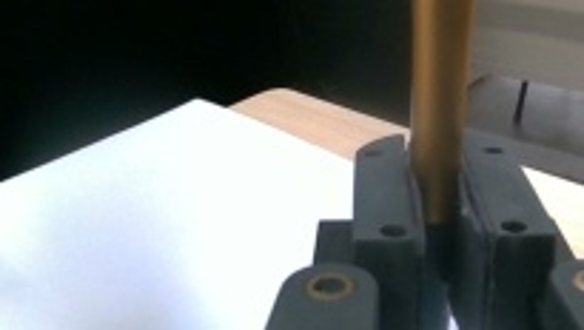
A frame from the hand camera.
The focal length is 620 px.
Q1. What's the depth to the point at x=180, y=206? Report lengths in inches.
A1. 19.4 inches

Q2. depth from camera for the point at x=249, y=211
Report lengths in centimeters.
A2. 46.8 centimeters

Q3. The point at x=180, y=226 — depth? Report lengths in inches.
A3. 18.4 inches

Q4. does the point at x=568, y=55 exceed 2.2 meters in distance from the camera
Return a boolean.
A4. False

